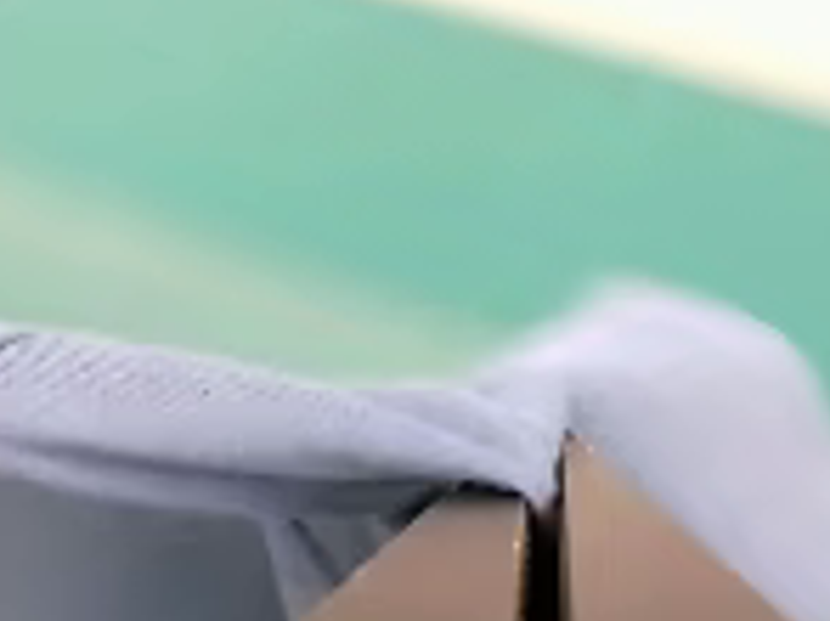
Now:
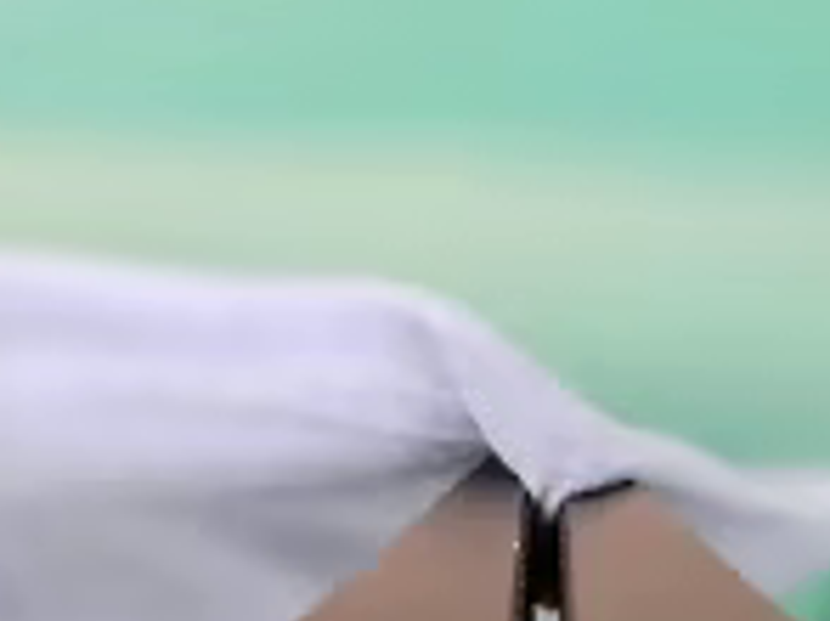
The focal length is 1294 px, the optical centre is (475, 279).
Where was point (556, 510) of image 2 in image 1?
on the gripper
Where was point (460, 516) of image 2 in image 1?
on the gripper
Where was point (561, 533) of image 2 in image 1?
on the gripper
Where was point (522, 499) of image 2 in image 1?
on the gripper
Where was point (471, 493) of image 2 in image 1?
on the gripper
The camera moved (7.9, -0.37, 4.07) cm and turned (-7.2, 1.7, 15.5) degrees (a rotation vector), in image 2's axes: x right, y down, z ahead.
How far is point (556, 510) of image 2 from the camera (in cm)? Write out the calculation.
In image 1: it moves with the camera, so can't triangulate
Depth by eye ~ 14.9 cm
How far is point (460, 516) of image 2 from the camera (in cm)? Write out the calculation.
In image 1: it moves with the camera, so can't triangulate
Depth by eye ~ 14.0 cm
